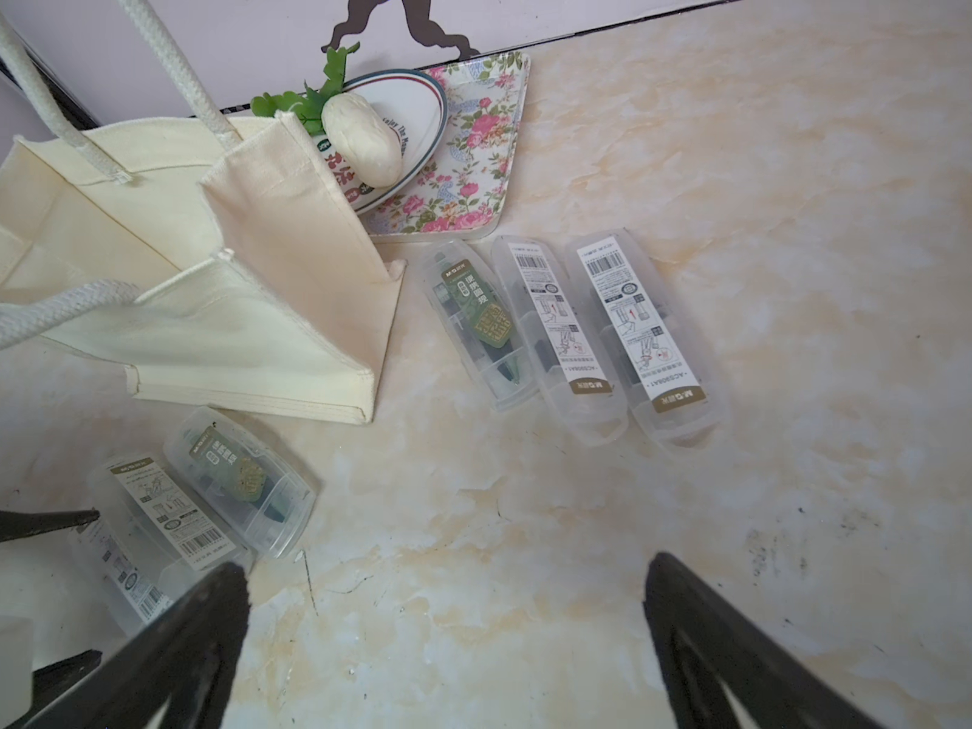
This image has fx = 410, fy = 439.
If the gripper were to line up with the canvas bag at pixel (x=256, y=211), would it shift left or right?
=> left
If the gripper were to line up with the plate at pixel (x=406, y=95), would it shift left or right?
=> left
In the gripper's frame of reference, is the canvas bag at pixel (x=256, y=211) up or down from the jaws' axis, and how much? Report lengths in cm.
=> up by 5.3
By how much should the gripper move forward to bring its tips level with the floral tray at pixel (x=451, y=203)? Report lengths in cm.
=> 29.5
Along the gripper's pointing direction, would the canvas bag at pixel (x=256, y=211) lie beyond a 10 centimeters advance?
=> yes
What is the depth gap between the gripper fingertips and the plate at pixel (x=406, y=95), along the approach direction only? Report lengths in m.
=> 0.406
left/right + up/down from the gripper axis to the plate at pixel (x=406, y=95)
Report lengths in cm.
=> left by 4.3 and up by 11.9
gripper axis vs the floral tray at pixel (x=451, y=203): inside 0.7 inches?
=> no
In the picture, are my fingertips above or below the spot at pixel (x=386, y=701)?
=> above
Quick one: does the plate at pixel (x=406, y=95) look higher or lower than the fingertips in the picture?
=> higher
